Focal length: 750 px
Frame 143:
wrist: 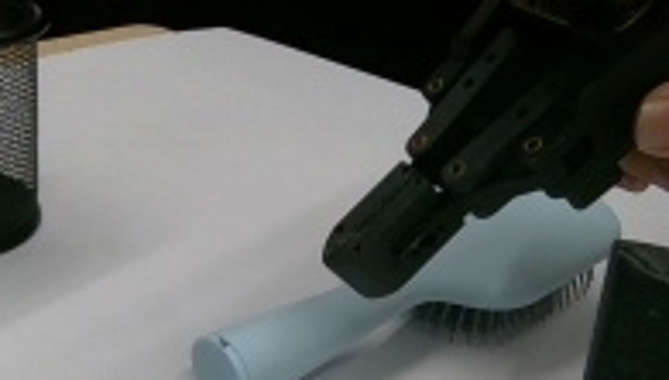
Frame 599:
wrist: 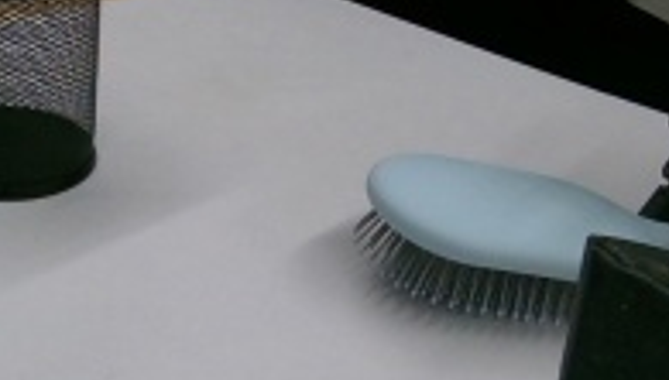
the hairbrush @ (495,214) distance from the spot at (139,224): 147 mm
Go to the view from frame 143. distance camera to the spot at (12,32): 281 mm
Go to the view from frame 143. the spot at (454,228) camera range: 239 mm
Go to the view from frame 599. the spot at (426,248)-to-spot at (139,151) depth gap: 65 mm
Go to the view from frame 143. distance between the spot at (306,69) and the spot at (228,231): 304 mm
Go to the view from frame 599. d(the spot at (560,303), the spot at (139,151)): 207 mm
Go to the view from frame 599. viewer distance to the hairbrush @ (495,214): 309 mm
